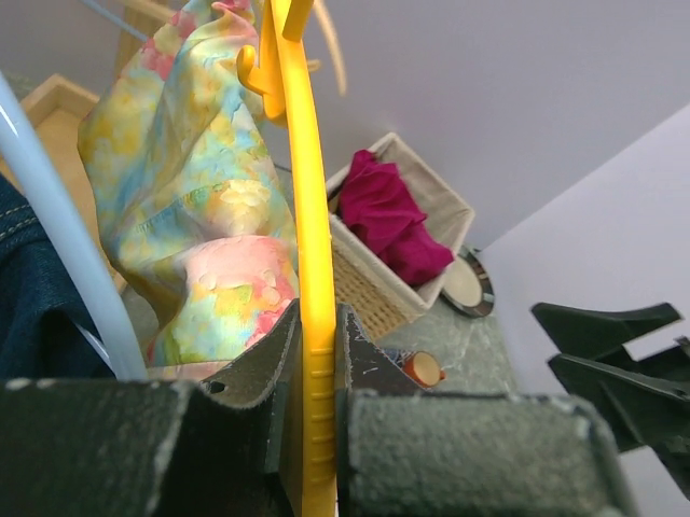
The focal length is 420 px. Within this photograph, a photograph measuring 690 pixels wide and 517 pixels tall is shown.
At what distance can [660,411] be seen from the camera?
29.1 centimetres

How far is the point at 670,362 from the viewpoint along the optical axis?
1.146 ft

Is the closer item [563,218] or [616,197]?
[616,197]

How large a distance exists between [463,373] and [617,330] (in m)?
0.542

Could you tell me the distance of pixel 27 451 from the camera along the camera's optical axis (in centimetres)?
3.2

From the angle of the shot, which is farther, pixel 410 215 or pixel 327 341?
pixel 410 215

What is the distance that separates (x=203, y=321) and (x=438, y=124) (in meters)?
0.787

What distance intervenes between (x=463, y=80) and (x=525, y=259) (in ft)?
1.673

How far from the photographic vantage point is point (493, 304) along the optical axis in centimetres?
104.5

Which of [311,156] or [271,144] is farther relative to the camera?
[271,144]

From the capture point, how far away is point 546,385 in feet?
3.139

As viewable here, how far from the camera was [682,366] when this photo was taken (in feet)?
1.116

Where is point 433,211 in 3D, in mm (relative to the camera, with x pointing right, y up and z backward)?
(200, 110, -933)

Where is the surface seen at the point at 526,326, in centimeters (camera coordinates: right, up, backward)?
(45.0, -16.1, -103.3)

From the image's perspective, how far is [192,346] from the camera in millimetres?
180

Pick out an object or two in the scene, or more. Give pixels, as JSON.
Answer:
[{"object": "yellow plastic hanger", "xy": [306, 215]}, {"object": "pale blue hanger", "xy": [71, 226]}, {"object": "dark denim garment", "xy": [32, 307]}]

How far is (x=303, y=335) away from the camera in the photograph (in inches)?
4.53

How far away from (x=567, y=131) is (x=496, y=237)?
353mm
